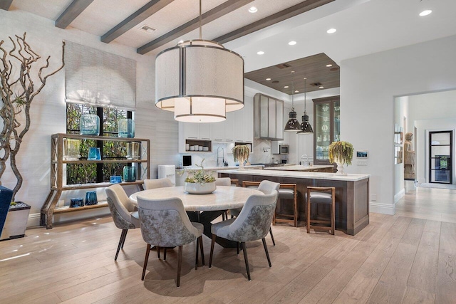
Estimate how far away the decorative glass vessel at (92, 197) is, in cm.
466.8
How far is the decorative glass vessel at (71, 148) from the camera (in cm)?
446.5
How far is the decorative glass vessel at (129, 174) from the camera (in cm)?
514.5
